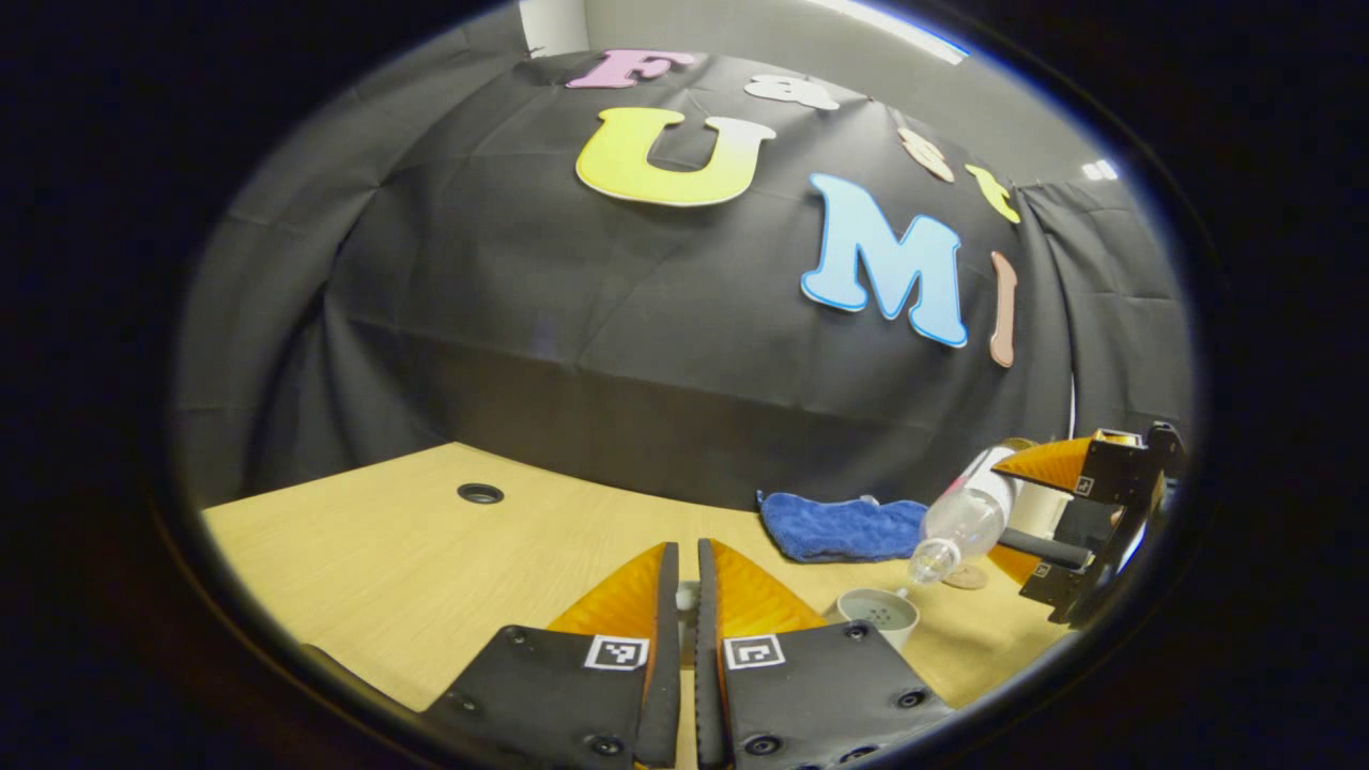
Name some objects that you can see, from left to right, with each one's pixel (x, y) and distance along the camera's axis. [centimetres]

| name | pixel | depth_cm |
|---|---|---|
| yellow letter U | [614, 163] | 46.1 |
| blue cloth | [803, 529] | 39.3 |
| blue letter M | [856, 230] | 50.8 |

